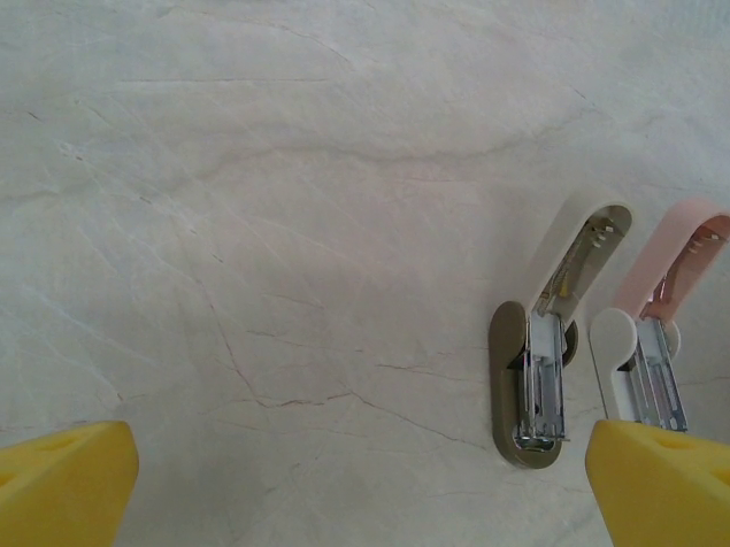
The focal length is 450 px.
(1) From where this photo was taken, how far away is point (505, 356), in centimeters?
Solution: I'd say 18.9 centimeters.
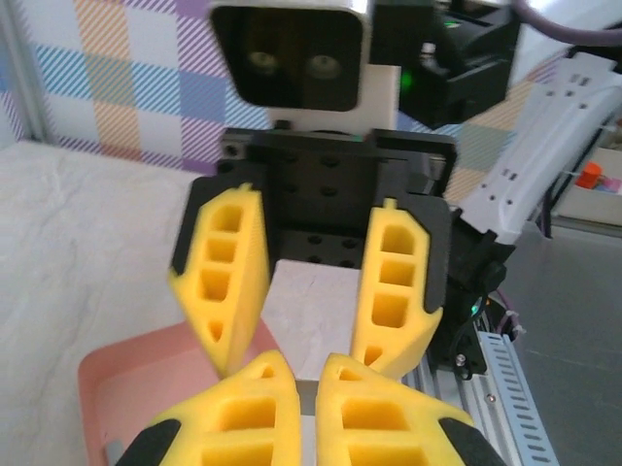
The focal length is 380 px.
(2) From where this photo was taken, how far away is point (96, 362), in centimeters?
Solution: I'd say 36.3 centimeters.
